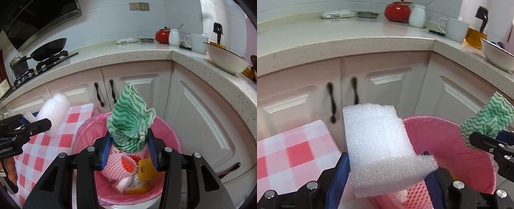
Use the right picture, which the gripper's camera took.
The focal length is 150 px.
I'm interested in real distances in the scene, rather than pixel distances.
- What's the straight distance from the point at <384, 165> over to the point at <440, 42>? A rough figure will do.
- 42 cm
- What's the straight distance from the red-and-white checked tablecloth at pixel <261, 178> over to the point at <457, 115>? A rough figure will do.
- 55 cm
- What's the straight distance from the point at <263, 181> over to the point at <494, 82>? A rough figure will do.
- 55 cm
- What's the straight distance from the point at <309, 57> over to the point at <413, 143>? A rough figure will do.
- 30 cm
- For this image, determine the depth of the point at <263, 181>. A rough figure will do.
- 20 cm
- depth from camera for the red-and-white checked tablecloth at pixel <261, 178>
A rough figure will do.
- 21 cm
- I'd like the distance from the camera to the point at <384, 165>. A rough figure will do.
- 10 cm
